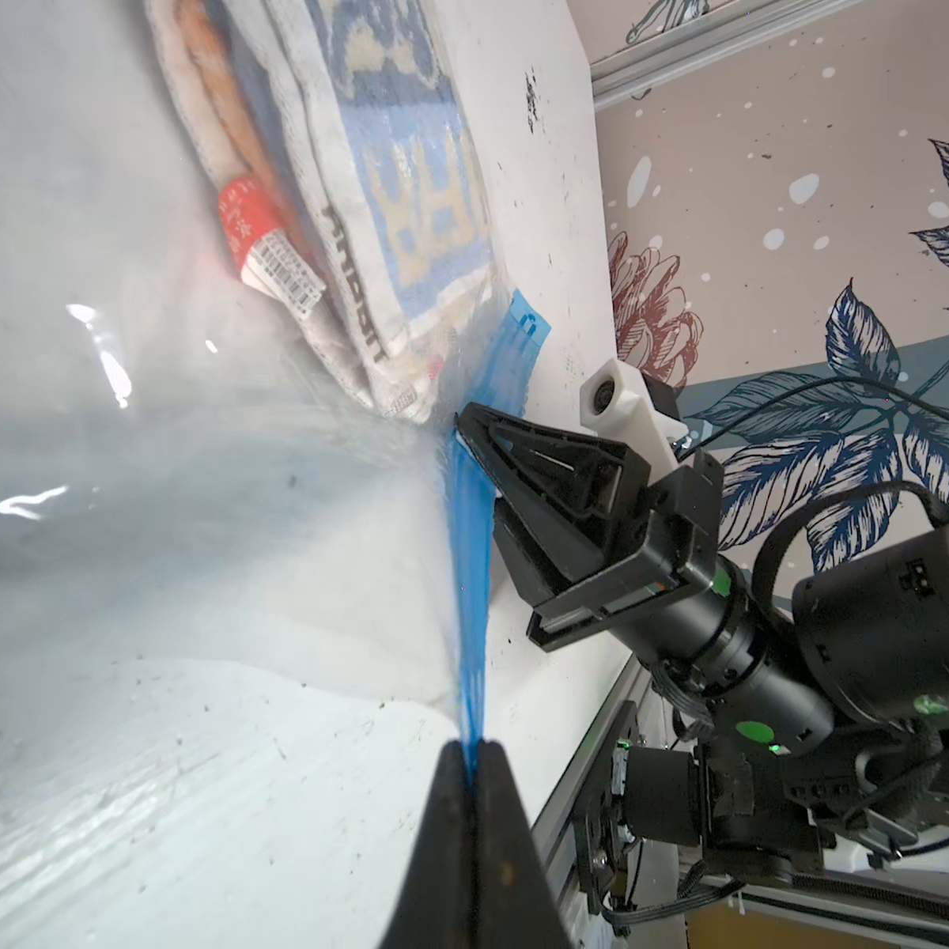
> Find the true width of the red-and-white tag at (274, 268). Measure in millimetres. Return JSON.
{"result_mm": 16}
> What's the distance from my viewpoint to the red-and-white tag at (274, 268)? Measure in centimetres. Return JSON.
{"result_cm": 14.9}
